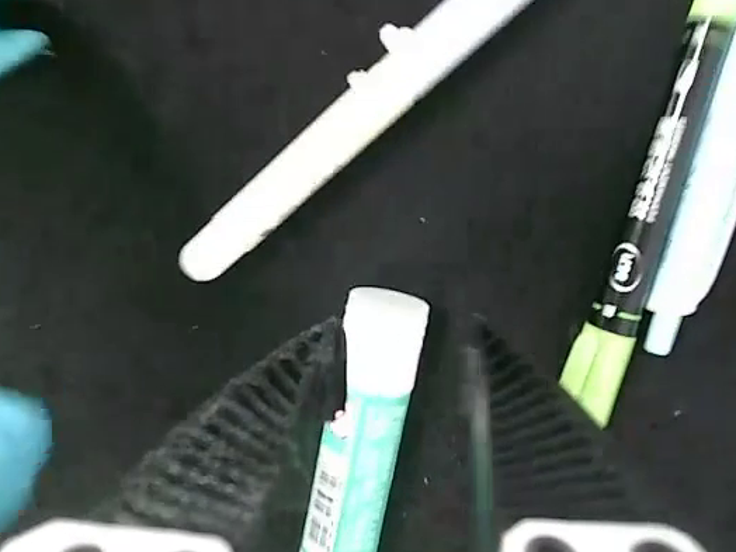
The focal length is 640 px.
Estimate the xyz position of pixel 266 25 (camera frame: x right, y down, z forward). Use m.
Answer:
(-0.026, -0.063, 0.160)

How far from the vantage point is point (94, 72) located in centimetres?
16.9

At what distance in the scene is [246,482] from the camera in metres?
0.09

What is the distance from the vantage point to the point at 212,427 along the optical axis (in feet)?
0.34

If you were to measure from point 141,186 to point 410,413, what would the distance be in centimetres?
9.3

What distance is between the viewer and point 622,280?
0.482ft

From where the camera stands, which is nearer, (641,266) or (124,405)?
(641,266)

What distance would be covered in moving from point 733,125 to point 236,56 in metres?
0.12

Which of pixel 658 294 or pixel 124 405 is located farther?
pixel 124 405

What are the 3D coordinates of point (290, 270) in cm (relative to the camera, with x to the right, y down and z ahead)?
(-2.0, -0.2, 16.9)

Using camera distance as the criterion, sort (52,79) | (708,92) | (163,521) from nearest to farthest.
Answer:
(163,521) → (708,92) → (52,79)

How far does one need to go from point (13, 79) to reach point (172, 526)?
14.1 cm

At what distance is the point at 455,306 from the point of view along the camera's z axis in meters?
0.16

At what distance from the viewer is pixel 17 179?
0.18 metres

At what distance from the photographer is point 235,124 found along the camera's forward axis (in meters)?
0.17

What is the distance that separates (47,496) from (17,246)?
0.238ft

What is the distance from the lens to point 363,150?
161 millimetres

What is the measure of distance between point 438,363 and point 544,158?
0.06 metres

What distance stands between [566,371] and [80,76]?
0.14 meters

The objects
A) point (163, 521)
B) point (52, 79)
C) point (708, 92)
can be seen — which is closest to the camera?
point (163, 521)

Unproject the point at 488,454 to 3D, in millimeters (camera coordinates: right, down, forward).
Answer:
(18, 26, 94)

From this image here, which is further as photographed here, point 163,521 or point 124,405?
point 124,405

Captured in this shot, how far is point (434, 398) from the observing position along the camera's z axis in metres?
0.17
